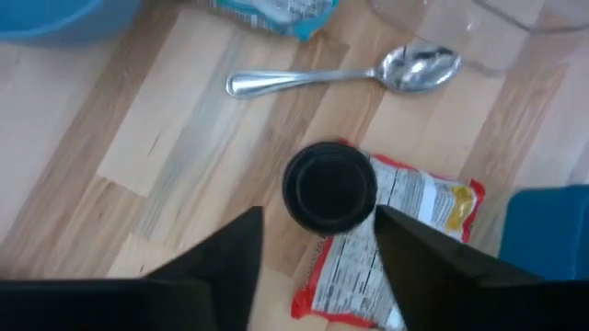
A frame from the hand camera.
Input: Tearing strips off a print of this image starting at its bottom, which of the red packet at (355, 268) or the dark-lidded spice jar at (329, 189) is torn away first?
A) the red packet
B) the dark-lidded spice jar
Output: A
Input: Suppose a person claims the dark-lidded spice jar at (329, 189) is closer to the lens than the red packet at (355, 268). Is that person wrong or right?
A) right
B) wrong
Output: A
